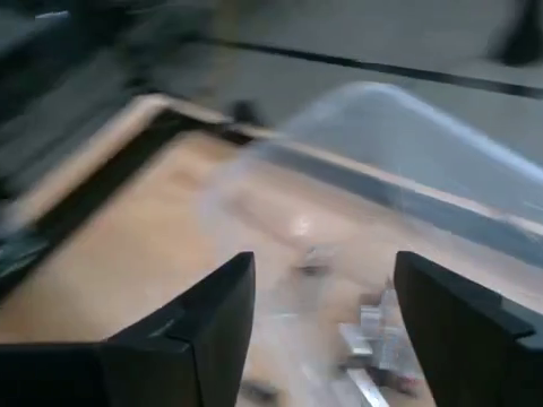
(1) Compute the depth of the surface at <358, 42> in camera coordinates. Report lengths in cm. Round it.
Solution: The estimated depth of the surface at <358, 42> from the camera is 207 centimetres.
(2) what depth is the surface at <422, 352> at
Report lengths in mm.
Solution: The depth of the surface at <422, 352> is 86 millimetres.
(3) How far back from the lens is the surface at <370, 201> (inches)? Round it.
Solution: In camera coordinates, the surface at <370, 201> has a depth of 16 inches.
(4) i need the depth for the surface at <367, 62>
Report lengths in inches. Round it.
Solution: Seen from the camera, the surface at <367, 62> lies at a depth of 75 inches.
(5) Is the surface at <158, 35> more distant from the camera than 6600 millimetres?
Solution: No.
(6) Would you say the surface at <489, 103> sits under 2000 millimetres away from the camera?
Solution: Yes.
